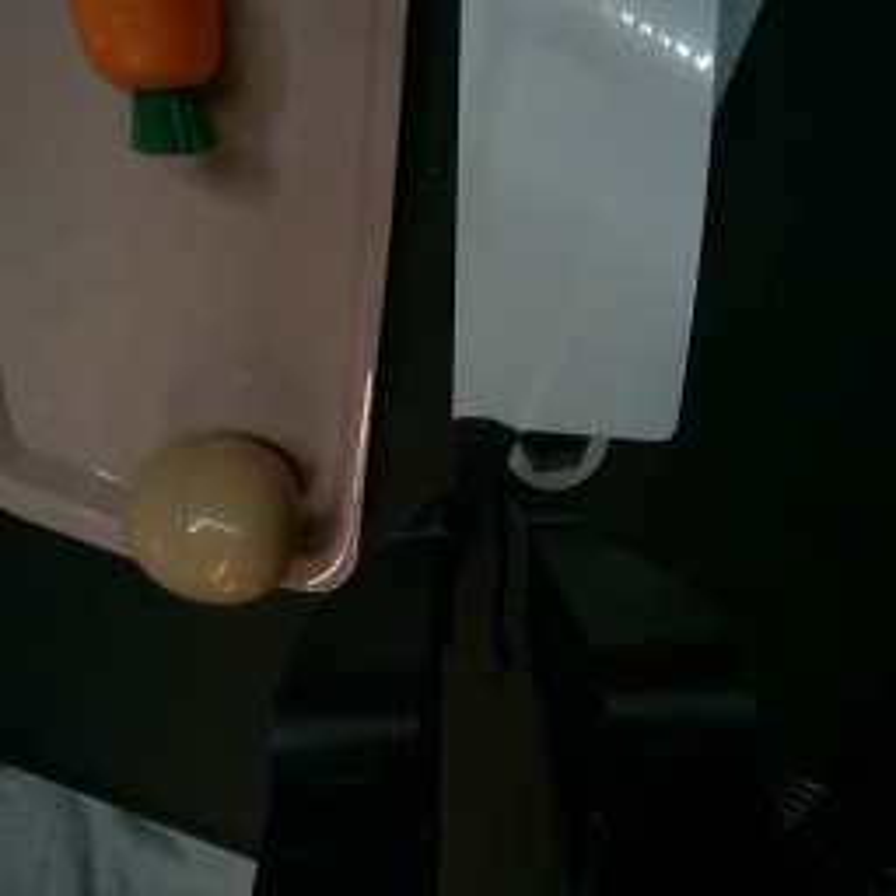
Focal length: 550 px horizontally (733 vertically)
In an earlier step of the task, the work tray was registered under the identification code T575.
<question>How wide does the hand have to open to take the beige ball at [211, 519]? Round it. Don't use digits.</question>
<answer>five centimetres</answer>
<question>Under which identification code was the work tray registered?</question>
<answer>The work tray was registered under the identification code T575.</answer>
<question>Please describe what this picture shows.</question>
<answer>The picture shows a dimly lit view of a dark gripper and a flat whitish panel beside a pale pink tray-like surface, which holds a rounded beige object and a partly visible orange object with a green end.</answer>
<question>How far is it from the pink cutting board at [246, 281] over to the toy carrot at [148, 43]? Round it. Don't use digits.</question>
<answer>five centimetres</answer>
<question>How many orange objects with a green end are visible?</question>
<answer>One object</answer>
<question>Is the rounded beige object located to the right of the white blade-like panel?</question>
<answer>No, it is located to the left of the panel.</answer>
